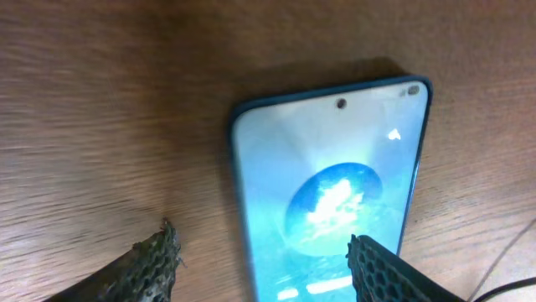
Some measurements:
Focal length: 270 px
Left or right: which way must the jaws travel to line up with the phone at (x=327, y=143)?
right
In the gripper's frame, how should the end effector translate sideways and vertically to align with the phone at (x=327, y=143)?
right: 0.021 m, up: 0.034 m
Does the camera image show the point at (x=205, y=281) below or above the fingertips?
below
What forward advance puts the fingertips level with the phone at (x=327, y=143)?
0.013 m
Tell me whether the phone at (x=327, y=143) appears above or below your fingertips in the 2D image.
above
